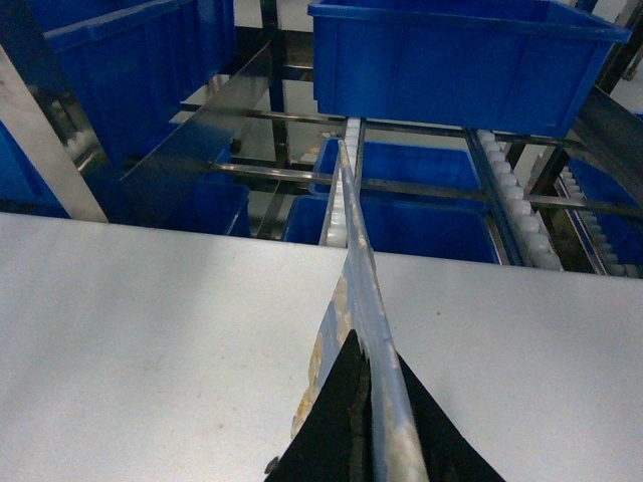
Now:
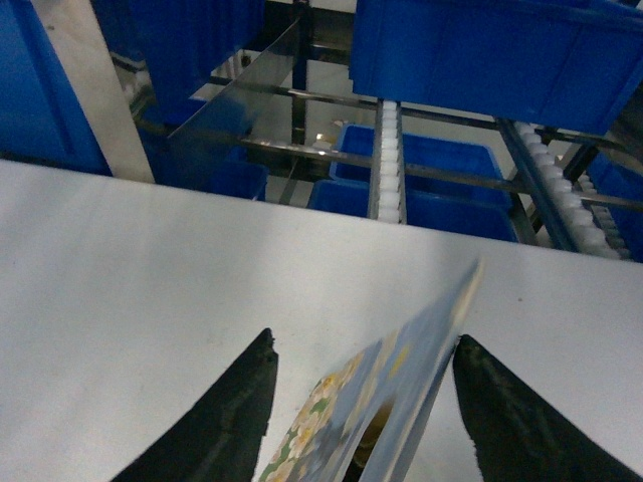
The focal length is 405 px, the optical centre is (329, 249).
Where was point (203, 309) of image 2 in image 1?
[143, 339]
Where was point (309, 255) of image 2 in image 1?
[245, 282]
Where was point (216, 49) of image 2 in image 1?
[185, 81]
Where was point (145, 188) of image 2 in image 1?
[97, 228]
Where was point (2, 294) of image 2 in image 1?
out of view
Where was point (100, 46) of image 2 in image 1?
[35, 110]
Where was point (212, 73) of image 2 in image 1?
[183, 101]
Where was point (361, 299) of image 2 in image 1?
[288, 322]
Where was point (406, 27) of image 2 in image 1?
[360, 49]
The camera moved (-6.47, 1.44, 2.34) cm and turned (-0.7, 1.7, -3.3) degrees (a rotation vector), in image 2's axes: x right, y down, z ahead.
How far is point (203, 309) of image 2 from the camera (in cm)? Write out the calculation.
In image 1: (143, 339)
Lens distortion: small
Corrected for the turn = (143, 339) rotated by (0.7, -1.7, 3.3) degrees = (124, 324)
Disparity in x = 124 - 203 = -79 px
Pixels from centre = 124 - 329 = -205 px
Depth = (focal length × move right - pixels from centre × move ahead) / disparity = (405 × (-6.47) - (-205) × 2.34) / (-79) = (-2620.35 - (-479.7)) / (-79) = -2140.65 / (-79) = 27.1 cm
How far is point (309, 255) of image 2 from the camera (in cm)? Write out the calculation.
In image 1: (245, 282)
Lens distortion: small
Corrected for the turn = (245, 282) rotated by (0.7, -1.7, 3.3) degrees = (231, 272)
Disparity in x = 231 - 309 = -78 px
Pixels from centre = 231 - 329 = -98 px
Depth = (focal length × move right - pixels from centre × move ahead) / disparity = (405 × (-6.47) - (-98) × 2.34) / (-78) = (-2620.35 - (-229.32)) / (-78) = -2391.03 / (-78) = 30.7 cm
